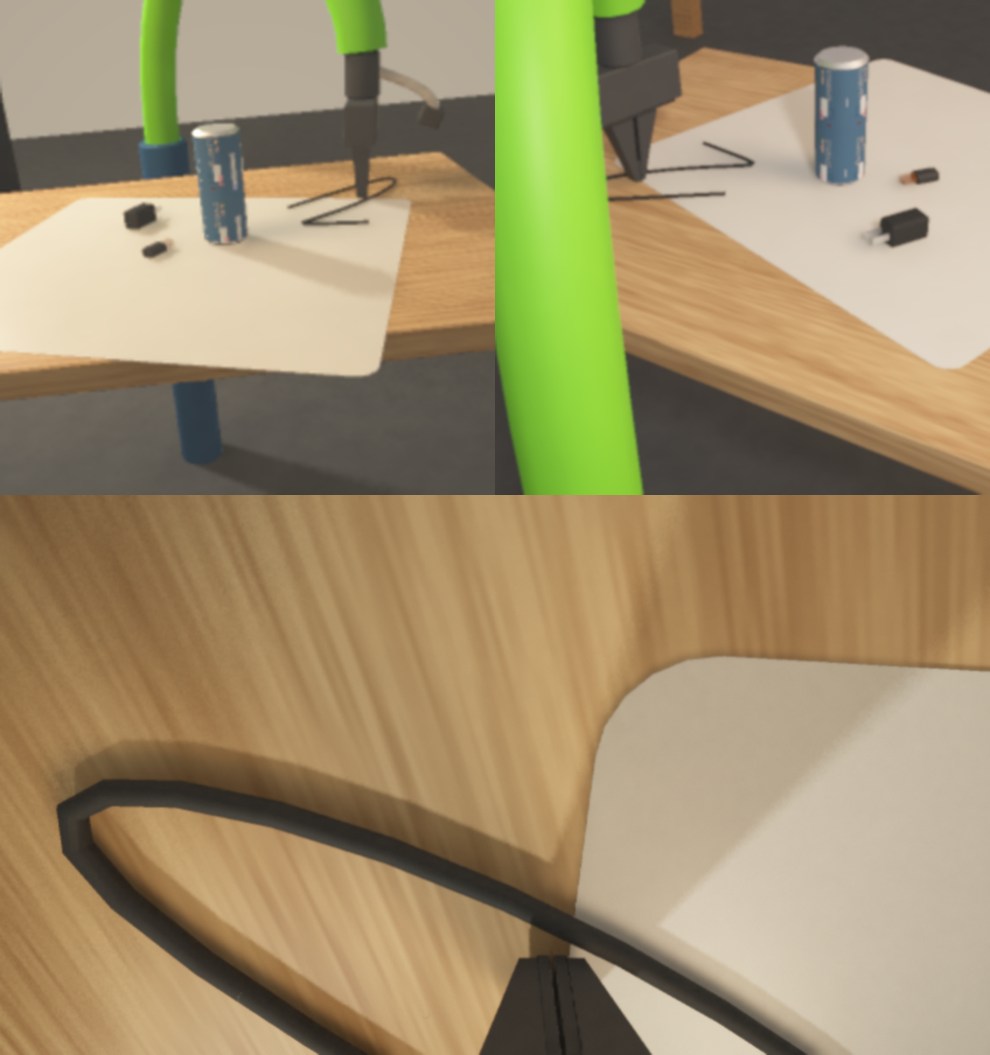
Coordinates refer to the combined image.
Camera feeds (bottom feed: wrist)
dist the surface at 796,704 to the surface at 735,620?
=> Around 1.8 centimetres.
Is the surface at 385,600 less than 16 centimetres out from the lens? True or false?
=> True.
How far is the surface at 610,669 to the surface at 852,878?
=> Around 6.1 centimetres.
